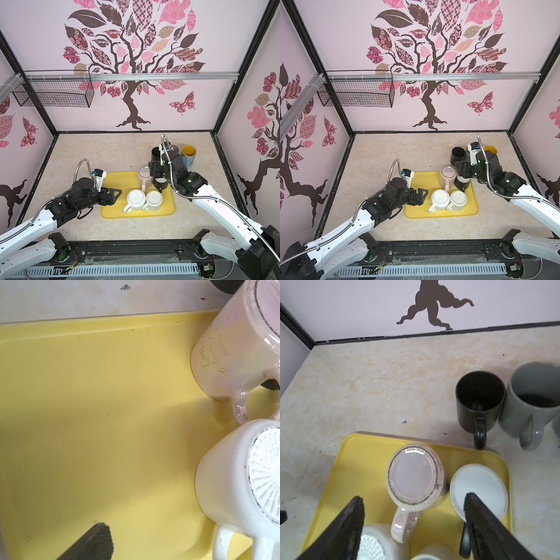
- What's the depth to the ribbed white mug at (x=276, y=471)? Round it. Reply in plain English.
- The ribbed white mug at (x=276, y=471) is at a depth of 17 cm.
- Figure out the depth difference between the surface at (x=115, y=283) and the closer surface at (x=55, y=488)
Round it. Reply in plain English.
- The additional distance from the camera to the surface at (x=115, y=283), beyond the surface at (x=55, y=488), is 7 cm.
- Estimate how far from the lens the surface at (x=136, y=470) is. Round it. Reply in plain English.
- Looking through the camera, the surface at (x=136, y=470) is about 24 cm away.
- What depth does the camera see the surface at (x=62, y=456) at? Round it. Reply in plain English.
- Along the camera's viewing axis, the surface at (x=62, y=456) is 23 cm out.
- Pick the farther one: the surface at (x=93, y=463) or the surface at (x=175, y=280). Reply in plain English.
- When the surface at (x=93, y=463) and the surface at (x=175, y=280) are compared by camera distance, the farther is the surface at (x=175, y=280).
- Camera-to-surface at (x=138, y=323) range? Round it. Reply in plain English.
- Along the camera's viewing axis, the surface at (x=138, y=323) is 27 cm out.
